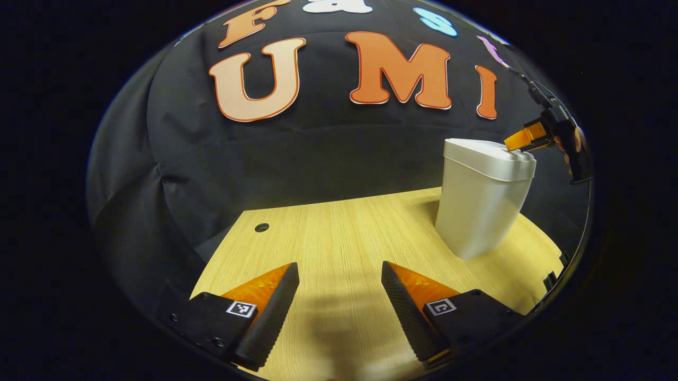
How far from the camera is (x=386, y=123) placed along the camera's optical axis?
0.467m

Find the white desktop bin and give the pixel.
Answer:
(479, 206)

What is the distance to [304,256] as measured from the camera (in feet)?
1.336

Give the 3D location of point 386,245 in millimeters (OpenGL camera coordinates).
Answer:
(127, -151, -418)

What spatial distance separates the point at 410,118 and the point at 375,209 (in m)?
0.368

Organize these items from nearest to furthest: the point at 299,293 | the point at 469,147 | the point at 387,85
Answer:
the point at 469,147
the point at 299,293
the point at 387,85

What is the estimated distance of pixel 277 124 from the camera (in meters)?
0.430

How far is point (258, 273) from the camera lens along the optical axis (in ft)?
1.157

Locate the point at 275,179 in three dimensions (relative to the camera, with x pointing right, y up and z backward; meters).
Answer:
(-0.215, 0.061, -0.548)

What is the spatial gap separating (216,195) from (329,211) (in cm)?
43.4

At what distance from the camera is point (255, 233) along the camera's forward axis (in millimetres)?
501

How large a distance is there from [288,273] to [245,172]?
1.650ft

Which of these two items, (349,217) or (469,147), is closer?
(469,147)

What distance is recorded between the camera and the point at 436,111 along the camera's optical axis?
1.452ft

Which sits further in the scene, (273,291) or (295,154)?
(295,154)

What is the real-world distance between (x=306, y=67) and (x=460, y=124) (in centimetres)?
52.8

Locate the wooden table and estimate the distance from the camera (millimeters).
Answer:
(345,237), 465 millimeters

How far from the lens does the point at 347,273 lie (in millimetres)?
350

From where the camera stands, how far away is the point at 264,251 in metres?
0.428
